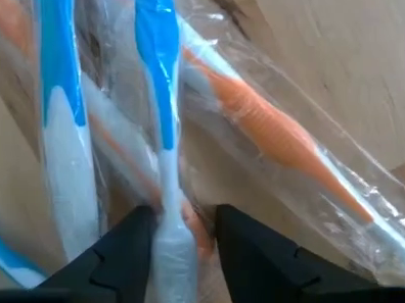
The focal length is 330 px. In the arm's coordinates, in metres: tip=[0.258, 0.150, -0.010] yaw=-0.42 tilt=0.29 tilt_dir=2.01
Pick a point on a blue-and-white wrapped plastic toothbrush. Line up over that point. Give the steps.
Blue-and-white wrapped plastic toothbrush: pixel (159, 130)
Going straight down, the gripper lands at: (188, 215)
Error right in the picture ≈ -0.008 m
Error up in the picture ≈ 0.029 m
Picture right, in the arm's axes = (cos(yaw), sin(yaw)) = (cos(-0.42), sin(-0.42)) = (0.913, -0.408)
Picture up, in the arm's axes = (-sin(yaw), cos(yaw)) = (0.408, 0.913)
Move = error right × picture right + error up × picture up = -0.008 × (0.913, -0.408) + 0.029 × (0.408, 0.913) = (0.005, 0.030) m
Target = tip + move = (0.258, 0.150) + (0.005, 0.030) = (0.263, 0.180) m
Length of the move = √(0.005² + 0.030²) = 0.030 m
Lined up before the move (within 0.02 m)? 0.030 ≥ 0.02, so no
